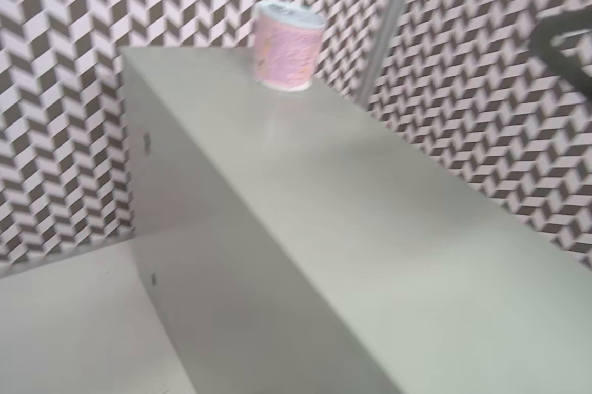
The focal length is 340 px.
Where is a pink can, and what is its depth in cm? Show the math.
Position in the image: (288, 24)
Edges: (255, 41), (319, 50)
Span in pixels = √((319 - 255)² + (50 - 41)²) = 65 px
Physical span ≈ 6.9 cm
Distance = focal length × physical span / span in pixels = 340 × 6.9 / 65 = 36.1 cm
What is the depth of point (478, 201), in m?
0.30
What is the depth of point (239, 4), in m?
0.54
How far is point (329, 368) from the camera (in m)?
0.20
